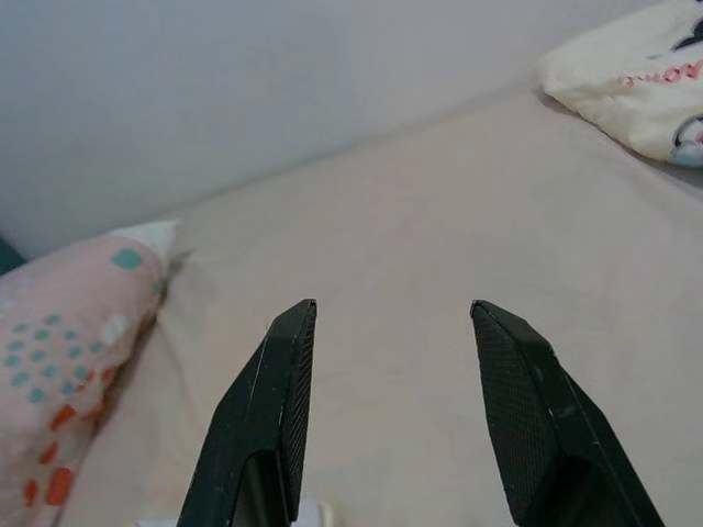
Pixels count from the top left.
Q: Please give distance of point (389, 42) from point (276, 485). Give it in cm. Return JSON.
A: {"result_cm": 85.5}
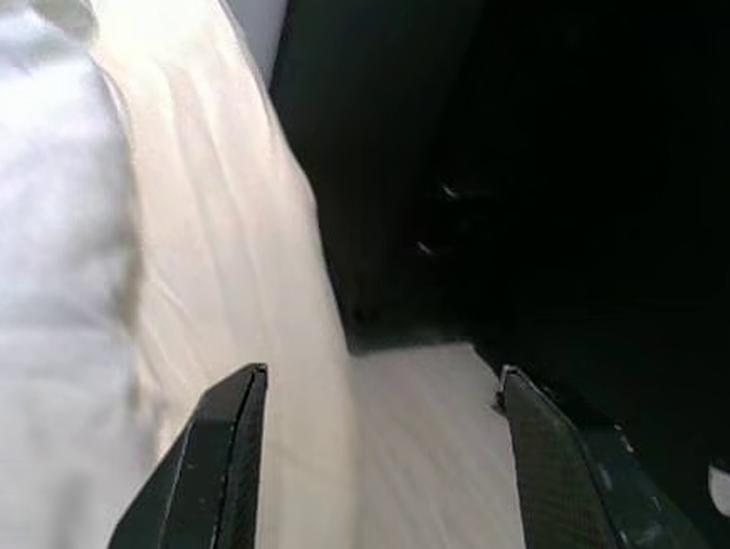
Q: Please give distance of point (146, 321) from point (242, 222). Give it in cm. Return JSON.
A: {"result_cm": 6.6}
